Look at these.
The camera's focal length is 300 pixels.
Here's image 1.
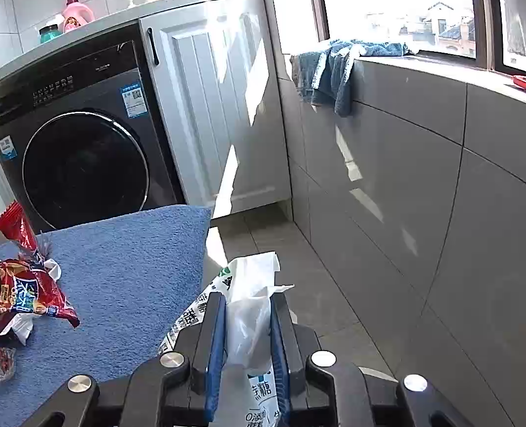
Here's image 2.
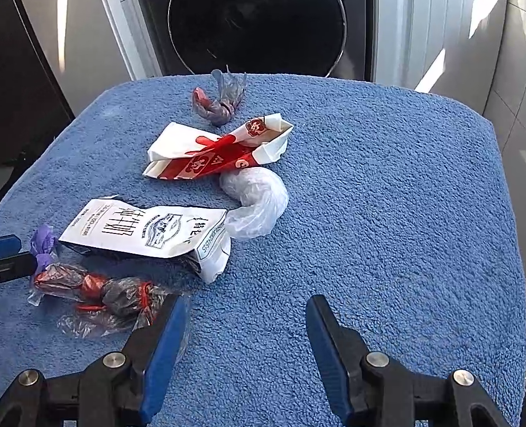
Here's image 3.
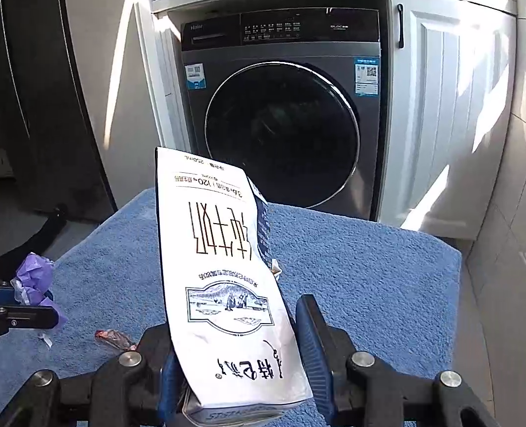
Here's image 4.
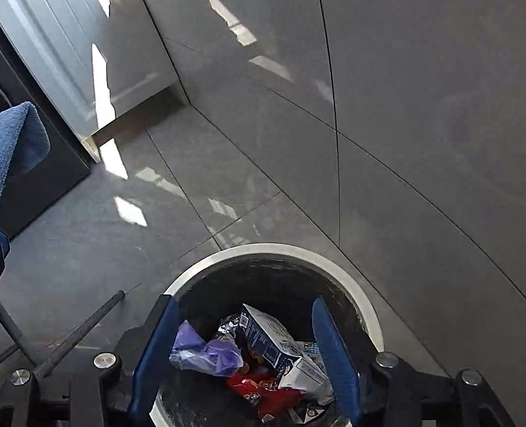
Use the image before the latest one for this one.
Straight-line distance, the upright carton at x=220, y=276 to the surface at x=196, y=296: 12 mm.
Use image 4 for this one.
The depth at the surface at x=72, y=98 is 778 mm.
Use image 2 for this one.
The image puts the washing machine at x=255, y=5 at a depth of 639 mm.
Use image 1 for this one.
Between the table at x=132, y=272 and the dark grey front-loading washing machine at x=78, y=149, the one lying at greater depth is the dark grey front-loading washing machine.
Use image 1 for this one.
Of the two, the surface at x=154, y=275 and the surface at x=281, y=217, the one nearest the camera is the surface at x=154, y=275.
